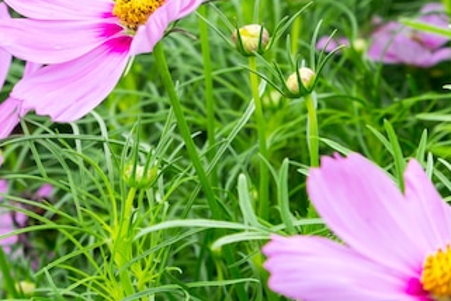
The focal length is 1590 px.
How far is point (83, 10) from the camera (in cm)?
39.7
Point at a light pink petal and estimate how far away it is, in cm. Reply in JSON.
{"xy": [52, 0], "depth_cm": 39.4}
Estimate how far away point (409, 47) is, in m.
0.49
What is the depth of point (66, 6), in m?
0.39
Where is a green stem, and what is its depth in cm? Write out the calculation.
Pixel: (262, 141)
Endpoints: (253, 56), (266, 217)
Size in the image = sqrt((266 - 253)**2 + (217 - 56)**2) = 162 px
True size ~ 3.8 cm
Distance = focal length * true size / size in the image = 1590 * 3.8 / 162 = 37.3 cm
